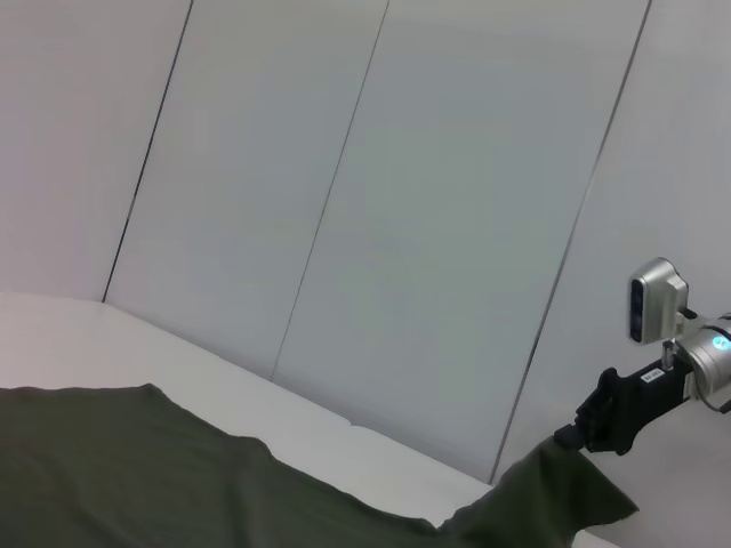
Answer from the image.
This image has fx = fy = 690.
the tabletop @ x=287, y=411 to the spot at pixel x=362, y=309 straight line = 191 mm
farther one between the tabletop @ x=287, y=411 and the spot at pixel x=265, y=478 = the tabletop @ x=287, y=411
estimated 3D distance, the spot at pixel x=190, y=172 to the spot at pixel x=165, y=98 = 143 mm
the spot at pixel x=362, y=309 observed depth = 1029 mm
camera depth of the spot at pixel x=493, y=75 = 968 mm
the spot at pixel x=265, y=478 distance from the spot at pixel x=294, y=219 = 521 mm
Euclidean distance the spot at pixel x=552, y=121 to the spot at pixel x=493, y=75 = 108 mm
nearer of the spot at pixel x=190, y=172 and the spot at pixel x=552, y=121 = the spot at pixel x=552, y=121
